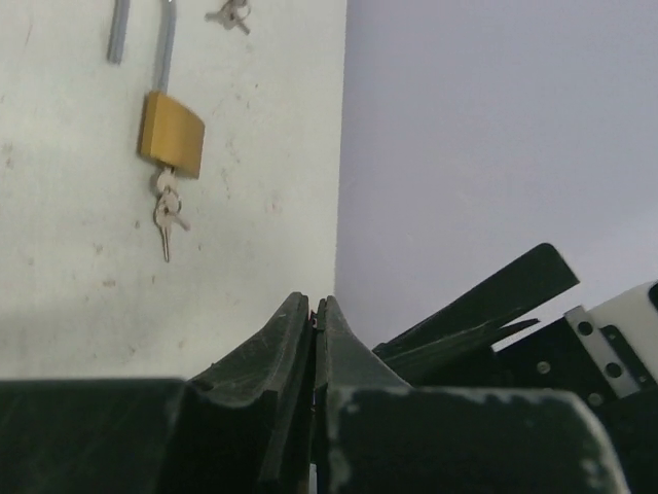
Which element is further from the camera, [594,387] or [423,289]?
[423,289]

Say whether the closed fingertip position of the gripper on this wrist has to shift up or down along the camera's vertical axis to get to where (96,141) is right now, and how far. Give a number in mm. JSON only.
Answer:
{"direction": "up", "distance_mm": 82}

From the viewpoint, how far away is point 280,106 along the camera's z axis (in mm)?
511

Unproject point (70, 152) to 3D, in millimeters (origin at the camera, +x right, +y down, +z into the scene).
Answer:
(-145, -53, 248)

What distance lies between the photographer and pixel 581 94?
70.3 centimetres

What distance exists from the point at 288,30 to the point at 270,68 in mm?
72

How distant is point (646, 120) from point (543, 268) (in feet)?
2.170

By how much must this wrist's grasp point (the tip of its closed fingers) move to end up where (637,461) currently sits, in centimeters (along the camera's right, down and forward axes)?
(12.3, 6.3, 1.8)

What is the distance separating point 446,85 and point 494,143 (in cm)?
12.7

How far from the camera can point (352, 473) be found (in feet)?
0.096

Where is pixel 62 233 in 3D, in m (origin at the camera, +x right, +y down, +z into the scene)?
(-0.149, -0.008, 0.246)

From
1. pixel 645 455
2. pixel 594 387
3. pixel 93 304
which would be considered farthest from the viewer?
pixel 93 304

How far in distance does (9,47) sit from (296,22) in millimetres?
389

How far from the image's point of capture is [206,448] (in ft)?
0.144

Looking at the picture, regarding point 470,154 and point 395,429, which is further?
point 470,154

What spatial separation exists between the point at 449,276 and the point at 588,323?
0.572 meters

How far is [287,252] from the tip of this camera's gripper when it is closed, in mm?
411

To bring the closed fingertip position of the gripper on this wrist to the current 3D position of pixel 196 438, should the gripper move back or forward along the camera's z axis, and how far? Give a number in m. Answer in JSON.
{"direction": "back", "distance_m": 0.108}

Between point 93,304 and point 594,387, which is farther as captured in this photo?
point 93,304

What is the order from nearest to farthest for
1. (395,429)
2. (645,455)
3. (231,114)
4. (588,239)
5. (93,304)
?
(395,429)
(645,455)
(93,304)
(231,114)
(588,239)

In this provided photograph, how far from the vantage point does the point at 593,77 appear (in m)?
0.698

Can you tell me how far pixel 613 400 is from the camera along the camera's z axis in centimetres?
18.1

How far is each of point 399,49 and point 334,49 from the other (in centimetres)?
14.5

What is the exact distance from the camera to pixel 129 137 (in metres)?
0.291

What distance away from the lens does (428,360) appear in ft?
0.588

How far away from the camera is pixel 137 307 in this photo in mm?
306

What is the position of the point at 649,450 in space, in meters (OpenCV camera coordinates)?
(0.122, 0.077, 0.167)
